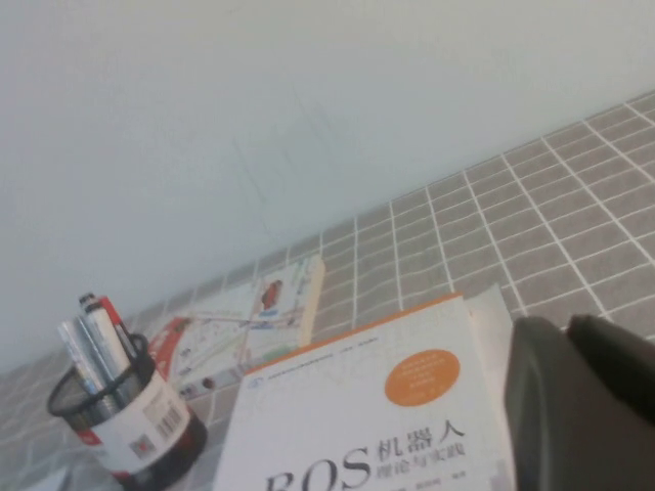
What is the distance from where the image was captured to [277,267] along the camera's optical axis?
777 mm

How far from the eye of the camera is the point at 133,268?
85.5 cm

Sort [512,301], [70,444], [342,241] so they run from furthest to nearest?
1. [342,241]
2. [70,444]
3. [512,301]

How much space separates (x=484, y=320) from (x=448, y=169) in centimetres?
35.8

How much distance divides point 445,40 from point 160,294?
0.502m

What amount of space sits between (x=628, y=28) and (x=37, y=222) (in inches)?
29.79

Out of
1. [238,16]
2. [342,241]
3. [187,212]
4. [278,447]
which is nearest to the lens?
[278,447]

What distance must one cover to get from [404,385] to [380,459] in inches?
2.32

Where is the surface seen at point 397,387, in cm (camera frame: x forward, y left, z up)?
(39.6, -5.0, -8.6)

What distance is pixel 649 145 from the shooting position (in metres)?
0.603

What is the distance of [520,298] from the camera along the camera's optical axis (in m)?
0.489

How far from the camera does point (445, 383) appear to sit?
378 millimetres

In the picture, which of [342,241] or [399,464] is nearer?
[399,464]

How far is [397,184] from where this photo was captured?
0.782 m

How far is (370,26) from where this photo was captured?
0.692 metres

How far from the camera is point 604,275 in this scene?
0.465m

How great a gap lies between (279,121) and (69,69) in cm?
25.2

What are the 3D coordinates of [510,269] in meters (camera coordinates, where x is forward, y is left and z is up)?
(0.530, -0.163, -0.015)

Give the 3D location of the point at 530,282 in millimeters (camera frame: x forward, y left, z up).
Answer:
(500, -170, -24)

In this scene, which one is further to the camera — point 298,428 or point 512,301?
point 512,301

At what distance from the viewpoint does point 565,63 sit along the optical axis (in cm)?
70.7

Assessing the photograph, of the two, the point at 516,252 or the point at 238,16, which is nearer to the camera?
the point at 516,252

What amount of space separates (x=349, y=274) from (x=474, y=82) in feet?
0.888
